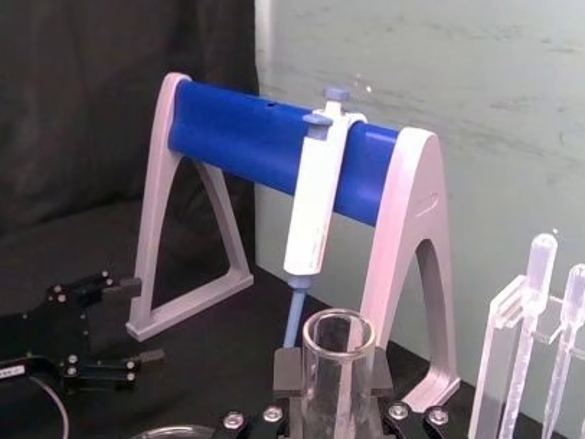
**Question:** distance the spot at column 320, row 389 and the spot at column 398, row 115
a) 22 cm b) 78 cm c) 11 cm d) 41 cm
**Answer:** b

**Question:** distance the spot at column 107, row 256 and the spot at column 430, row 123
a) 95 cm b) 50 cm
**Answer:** b

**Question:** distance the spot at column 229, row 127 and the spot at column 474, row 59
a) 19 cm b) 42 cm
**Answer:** b

